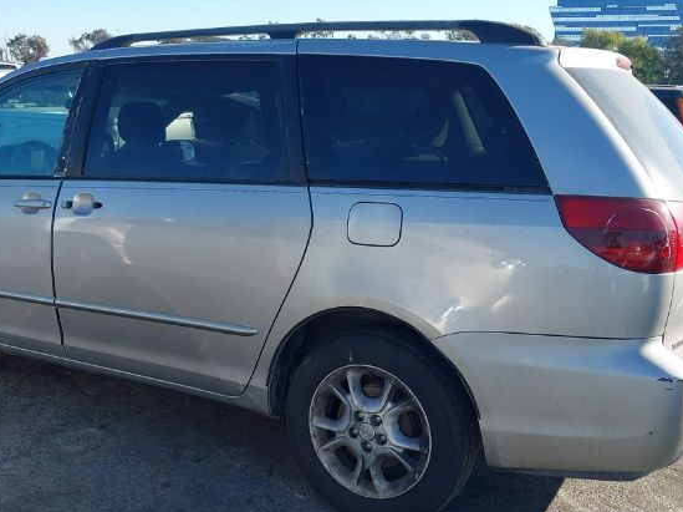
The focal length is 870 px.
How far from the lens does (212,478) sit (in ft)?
12.5

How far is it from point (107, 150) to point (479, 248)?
192cm

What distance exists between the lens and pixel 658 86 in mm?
9210

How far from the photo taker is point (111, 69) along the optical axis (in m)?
4.20

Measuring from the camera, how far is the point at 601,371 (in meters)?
3.05

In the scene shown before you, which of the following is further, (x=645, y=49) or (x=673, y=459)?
(x=645, y=49)

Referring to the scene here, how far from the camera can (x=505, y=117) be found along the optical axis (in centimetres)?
327

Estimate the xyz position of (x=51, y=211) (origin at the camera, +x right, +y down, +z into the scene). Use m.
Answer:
(-1.39, -0.21, 4.11)

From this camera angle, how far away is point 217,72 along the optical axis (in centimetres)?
393

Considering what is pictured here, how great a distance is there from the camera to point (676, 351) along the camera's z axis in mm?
3154

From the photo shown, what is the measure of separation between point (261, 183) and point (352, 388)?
3.02ft

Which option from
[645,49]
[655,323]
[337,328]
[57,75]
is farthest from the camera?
[645,49]

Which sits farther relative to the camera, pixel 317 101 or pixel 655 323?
pixel 317 101

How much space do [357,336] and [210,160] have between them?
3.44ft

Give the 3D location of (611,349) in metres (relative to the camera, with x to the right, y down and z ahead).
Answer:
(0.91, 0.31, 3.05)

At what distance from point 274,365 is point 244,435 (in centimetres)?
78

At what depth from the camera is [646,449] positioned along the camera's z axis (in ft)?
10.1

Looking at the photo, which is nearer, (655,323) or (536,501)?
(655,323)

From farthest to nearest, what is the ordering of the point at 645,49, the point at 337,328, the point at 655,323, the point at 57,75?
the point at 645,49 > the point at 57,75 > the point at 337,328 > the point at 655,323

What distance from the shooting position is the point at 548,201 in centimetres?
312

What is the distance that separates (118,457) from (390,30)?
2.28m

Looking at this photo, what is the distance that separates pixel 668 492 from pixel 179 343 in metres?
2.23

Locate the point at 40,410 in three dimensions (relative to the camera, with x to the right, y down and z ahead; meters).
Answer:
(-1.56, 0.80, 4.46)
